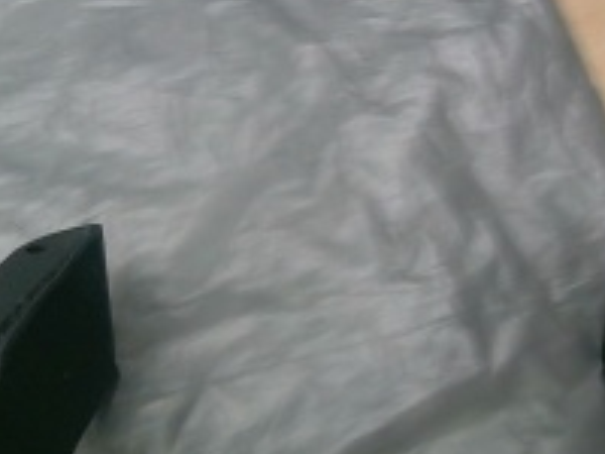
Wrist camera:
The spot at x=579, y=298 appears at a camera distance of 11 centimeters.
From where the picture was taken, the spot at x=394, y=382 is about 10 centimeters away.
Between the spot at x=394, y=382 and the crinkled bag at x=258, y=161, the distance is 4 centimeters.
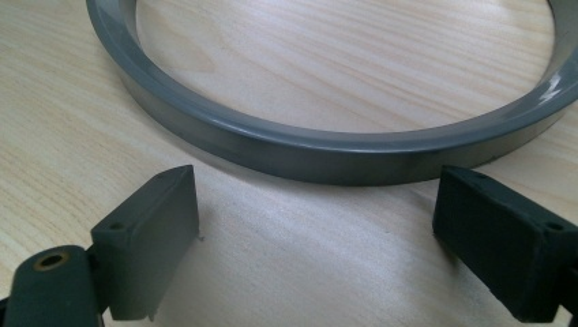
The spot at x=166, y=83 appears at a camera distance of 11 centimeters.
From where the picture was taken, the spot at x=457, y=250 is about 8 centimeters away.
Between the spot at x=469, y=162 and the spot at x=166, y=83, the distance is 11 centimeters.
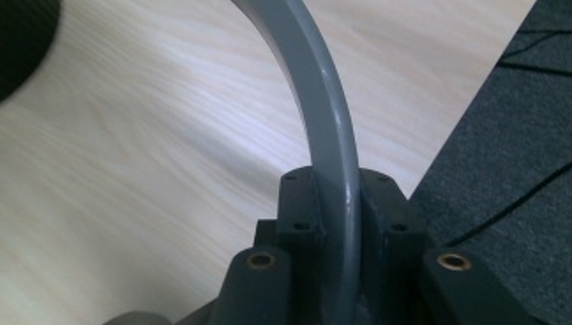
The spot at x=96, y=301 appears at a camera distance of 27 centimeters.
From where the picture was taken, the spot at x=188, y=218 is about 28 centimeters away.
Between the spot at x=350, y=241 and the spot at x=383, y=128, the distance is 21 centimeters.
